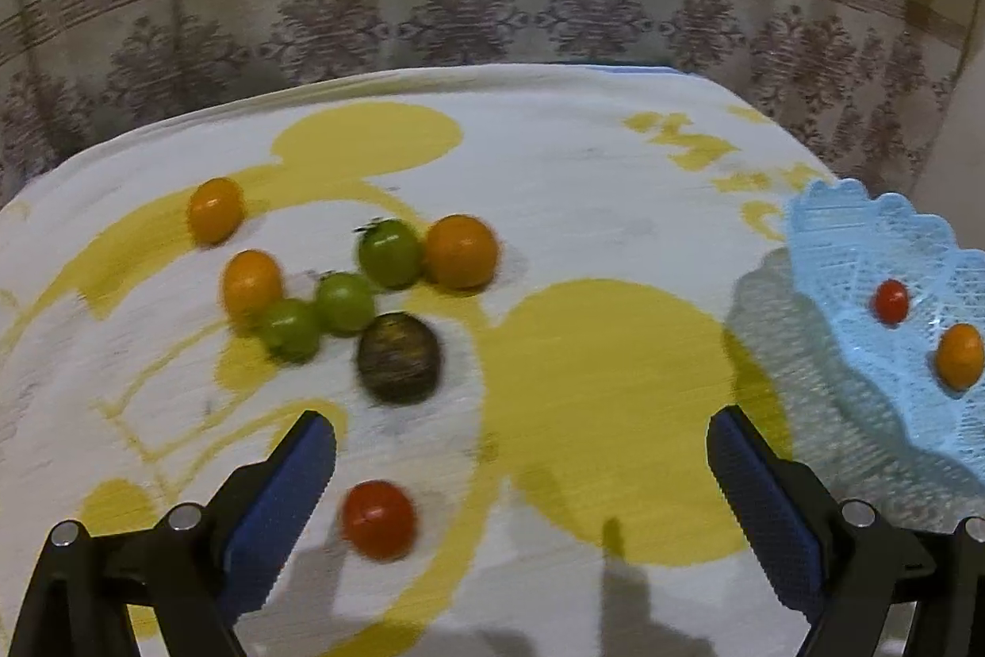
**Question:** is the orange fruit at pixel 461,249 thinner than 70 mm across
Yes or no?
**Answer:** yes

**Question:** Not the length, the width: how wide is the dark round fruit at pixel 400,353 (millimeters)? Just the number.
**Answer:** 36

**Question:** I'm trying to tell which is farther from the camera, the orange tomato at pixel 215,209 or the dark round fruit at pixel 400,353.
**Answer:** orange tomato

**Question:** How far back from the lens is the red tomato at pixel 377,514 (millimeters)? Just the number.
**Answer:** 145

